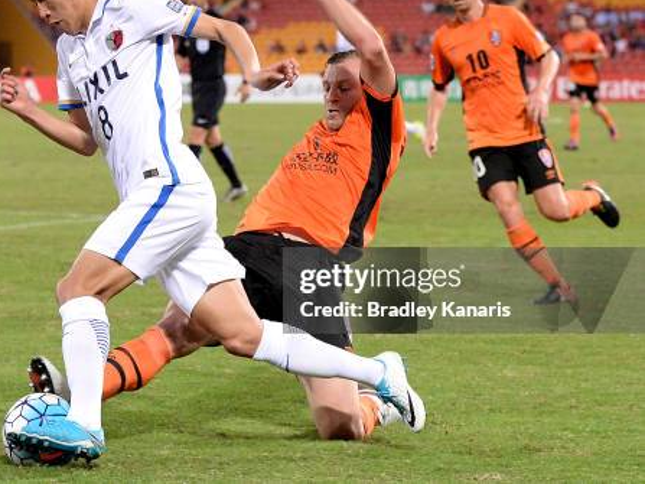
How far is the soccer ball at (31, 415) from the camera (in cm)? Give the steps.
Edges: (34, 392), (34, 463)
Actual size ≈ 26.6 cm
Size in the image = 463 − 392 = 71 px
Focal length ≈ 1560 px
Distance from the camera = focal length × actual size / size in the image = 1560 × 26.6 / 71 = 584.5 cm
